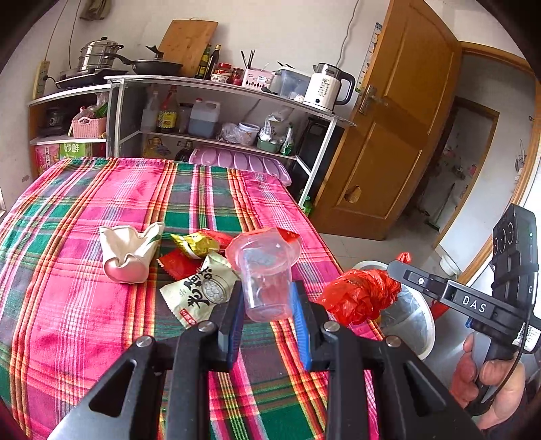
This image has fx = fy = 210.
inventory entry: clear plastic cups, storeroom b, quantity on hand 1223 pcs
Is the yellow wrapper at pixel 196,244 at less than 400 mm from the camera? Yes
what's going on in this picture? a black gripper is holding a clear plastic cup over a table with a colourful plaid cloth and some crumpled wrappers, with a kitchen shelf and a wooden door behind.
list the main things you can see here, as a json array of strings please ["plaid tablecloth", "crumpled wrappers", "clear plastic cup", "black gripper", "shelf with kitchen items", "electric kettle", "frying pan", "cooking pot", "wooden cutting board", "wooden door", "white bin", "hand"]
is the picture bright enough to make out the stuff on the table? yes, it's well lit and the things on the table are easy to make out.
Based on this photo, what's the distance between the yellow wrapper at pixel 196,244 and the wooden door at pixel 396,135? 1295 mm
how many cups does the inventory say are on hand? 1223 pcs
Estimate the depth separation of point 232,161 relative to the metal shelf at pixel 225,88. 337 mm
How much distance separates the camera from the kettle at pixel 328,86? 725 mm
